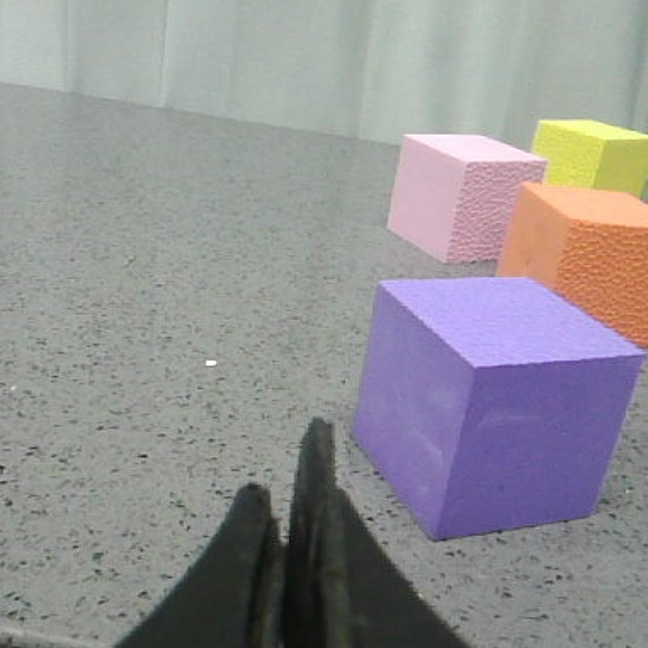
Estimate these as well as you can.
**Question:** Would the smooth block at (x=497, y=388) go between two walls 0.065 m apart? (Y/N)
**Answer:** N

**Question:** What's the distance from my viewpoint to the smooth block at (x=497, y=388) (meters)?
**Answer:** The smooth block at (x=497, y=388) sits about 0.230 m away.

